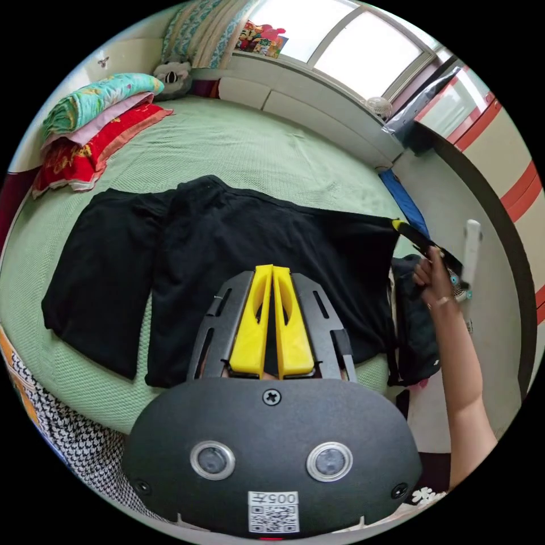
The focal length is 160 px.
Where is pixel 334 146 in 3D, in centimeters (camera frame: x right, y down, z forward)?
(47.8, -104.9, 97.8)

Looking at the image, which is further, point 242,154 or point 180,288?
point 242,154

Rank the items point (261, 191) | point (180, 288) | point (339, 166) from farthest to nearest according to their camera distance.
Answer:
point (339, 166), point (261, 191), point (180, 288)

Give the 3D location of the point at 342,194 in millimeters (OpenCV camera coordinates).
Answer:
(288, -358, 602)

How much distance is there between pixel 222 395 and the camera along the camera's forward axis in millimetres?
46

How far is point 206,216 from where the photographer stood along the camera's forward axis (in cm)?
29.3

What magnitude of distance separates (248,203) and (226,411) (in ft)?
1.272

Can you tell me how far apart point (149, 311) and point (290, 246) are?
12.25 inches

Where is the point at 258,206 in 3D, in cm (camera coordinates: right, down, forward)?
(-3.9, -17.1, 36.3)

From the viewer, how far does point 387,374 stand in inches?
13.42

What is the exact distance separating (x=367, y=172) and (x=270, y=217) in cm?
121.5

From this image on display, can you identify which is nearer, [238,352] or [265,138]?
[238,352]

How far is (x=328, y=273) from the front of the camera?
0.357 m

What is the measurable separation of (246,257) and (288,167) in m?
0.445

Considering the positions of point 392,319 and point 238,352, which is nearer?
point 238,352

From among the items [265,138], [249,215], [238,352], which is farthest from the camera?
[265,138]

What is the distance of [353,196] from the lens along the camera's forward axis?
647mm

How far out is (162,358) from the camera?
0.623ft

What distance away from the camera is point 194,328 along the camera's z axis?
0.233m

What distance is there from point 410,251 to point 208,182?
987 millimetres

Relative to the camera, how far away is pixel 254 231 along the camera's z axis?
0.337 metres

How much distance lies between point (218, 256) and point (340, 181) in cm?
71.7

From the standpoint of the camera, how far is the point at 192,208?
27.4 cm
